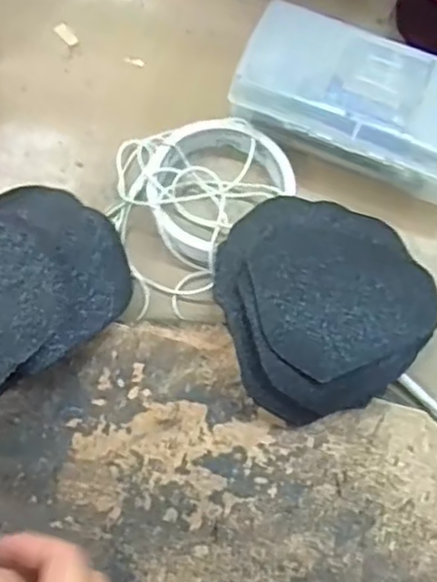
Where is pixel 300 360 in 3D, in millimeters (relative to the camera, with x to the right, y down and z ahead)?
(43, 38, 346)

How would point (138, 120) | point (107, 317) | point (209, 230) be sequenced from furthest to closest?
point (138, 120)
point (209, 230)
point (107, 317)

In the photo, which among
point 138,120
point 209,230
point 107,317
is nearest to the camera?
point 107,317

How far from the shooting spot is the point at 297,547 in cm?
33.0

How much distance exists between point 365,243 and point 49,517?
242 mm

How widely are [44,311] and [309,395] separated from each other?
147mm

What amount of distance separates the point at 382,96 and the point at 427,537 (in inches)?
9.95

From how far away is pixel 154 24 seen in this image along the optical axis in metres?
0.478

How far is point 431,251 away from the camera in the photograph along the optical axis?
1.389 ft

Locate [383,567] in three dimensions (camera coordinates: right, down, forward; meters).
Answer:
(0.088, 0.146, 0.329)

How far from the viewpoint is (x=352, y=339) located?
35.4cm

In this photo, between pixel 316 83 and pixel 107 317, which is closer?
pixel 107 317

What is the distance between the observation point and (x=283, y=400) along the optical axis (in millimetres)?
347

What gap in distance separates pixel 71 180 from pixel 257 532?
246mm

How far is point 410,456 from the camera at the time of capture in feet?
1.170

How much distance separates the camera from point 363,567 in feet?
1.079

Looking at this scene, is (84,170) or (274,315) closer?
(274,315)

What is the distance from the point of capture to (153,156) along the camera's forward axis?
42.1cm

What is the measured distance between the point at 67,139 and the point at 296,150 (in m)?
0.148

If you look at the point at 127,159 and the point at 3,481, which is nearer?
the point at 3,481

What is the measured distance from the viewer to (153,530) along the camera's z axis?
0.328m

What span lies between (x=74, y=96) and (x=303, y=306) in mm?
219

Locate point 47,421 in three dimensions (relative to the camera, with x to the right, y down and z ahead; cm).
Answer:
(-9.5, 7.3, 34.8)
